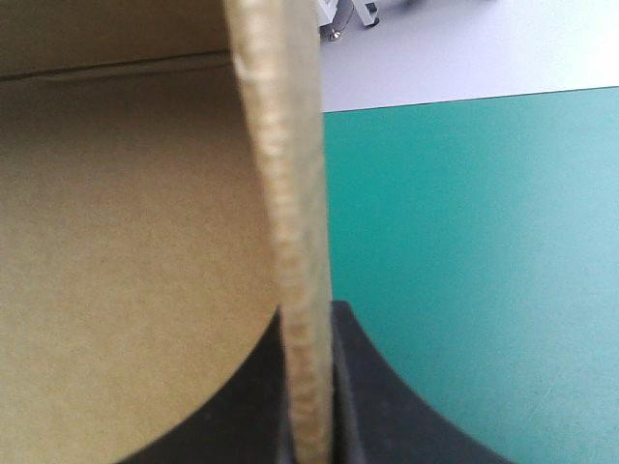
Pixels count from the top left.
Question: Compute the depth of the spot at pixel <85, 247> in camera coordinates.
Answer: ~202 mm.

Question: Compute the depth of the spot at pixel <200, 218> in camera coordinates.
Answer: ~195 mm.

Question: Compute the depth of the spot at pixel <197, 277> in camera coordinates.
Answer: ~194 mm.

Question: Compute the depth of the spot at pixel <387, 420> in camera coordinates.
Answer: ~70 mm.

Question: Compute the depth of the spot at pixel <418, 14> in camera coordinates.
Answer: ~1929 mm.

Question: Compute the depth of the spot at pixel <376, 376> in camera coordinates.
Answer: ~84 mm.

